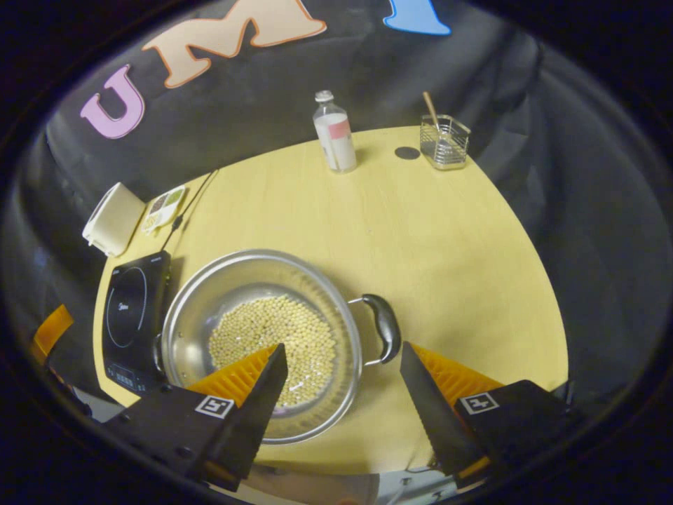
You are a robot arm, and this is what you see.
In camera coordinates, point (x=256, y=200) has a depth of 45.4 centimeters.
The distance between the camera and point (x=462, y=392) comes out to 7.2 centimeters.
Of point (x=453, y=252) and point (x=217, y=198), the camera is farther from point (x=217, y=198).
